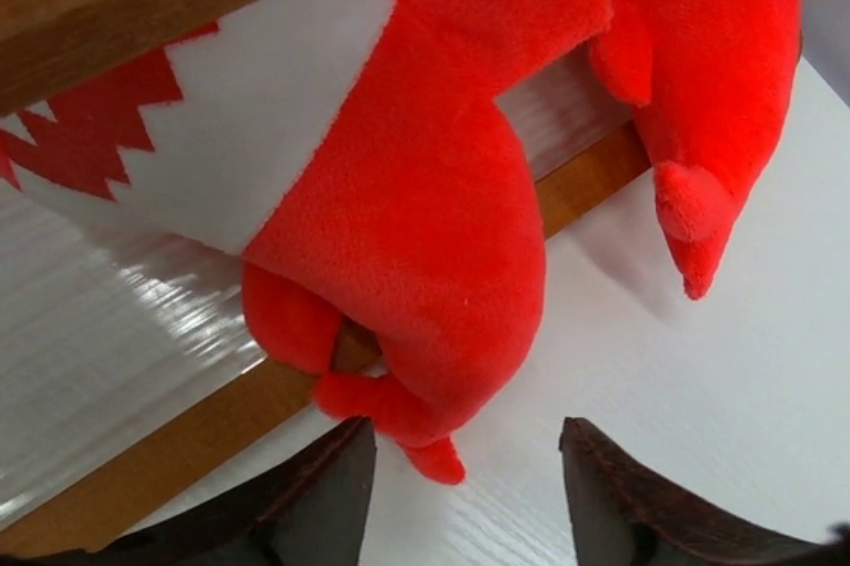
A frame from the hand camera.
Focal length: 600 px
Test item: indicate whether the red monster at 322,137 is located left or right of the gripper.
A) left
B) right
A)

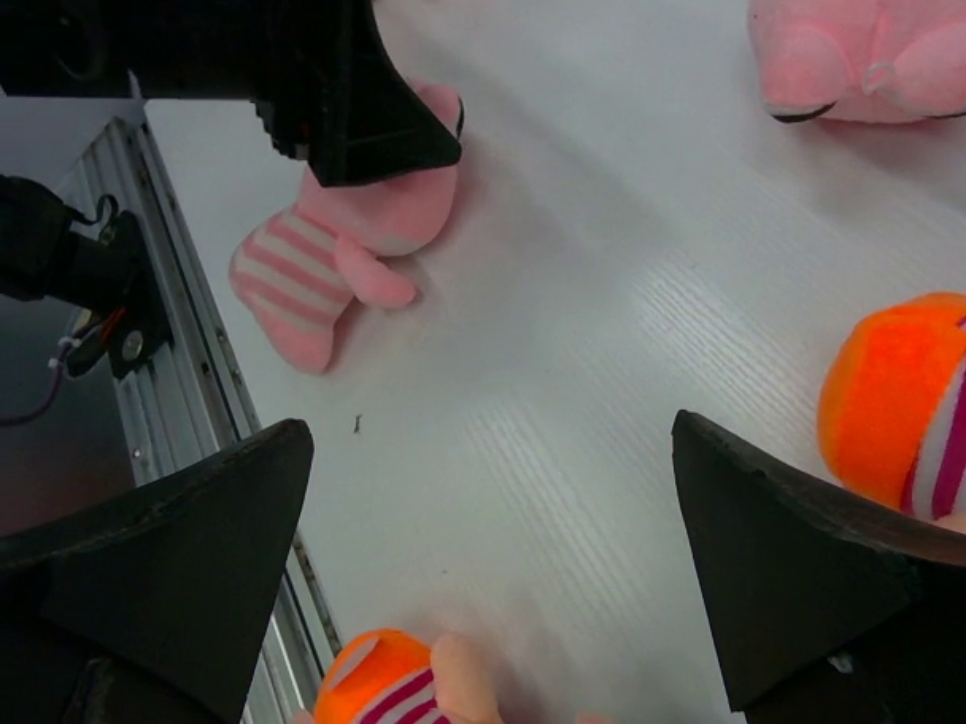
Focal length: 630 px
Test item: indicate whether the pink pig at 855,42 is located left or right of the gripper.
A) right
B) left
A)

